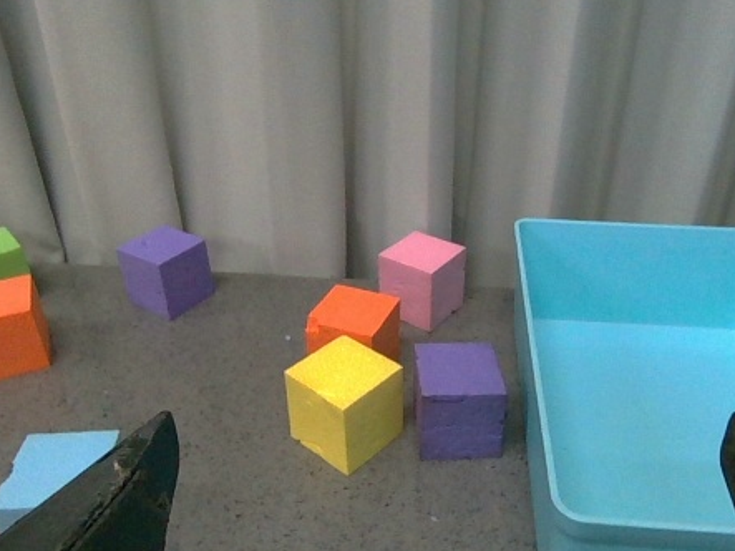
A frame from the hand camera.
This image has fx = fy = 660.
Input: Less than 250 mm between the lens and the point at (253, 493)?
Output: No
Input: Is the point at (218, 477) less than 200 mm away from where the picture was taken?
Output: No
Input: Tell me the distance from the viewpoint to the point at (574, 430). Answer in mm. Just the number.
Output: 488
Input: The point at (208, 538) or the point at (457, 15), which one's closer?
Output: point at (208, 538)
